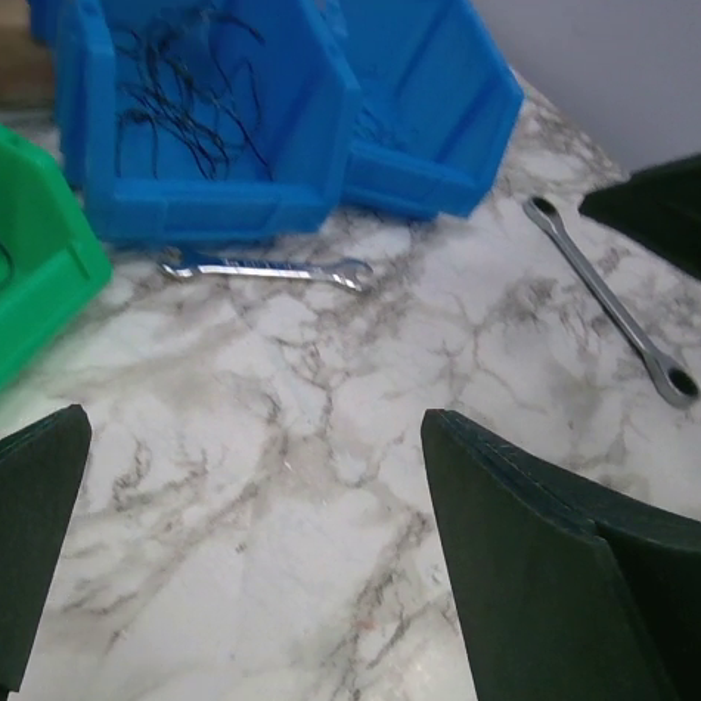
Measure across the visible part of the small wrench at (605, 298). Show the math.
Real span ≈ 22.6 cm
Opposite edges: (527, 200), (690, 404)
Span in pixels = √((690 - 527)² + (404 - 200)²) = 261 px
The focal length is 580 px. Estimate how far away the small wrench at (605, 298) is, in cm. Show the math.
Depth = focal length · real span / span in pixels = 580 · 22.6 / 261 = 50.2 cm
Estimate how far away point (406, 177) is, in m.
0.416
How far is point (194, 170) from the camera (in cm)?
39.7
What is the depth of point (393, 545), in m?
0.298
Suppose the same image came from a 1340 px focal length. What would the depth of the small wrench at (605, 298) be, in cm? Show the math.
Depth = focal length · real span / span in pixels = 1340 · 22.6 / 261 = 116.0 cm
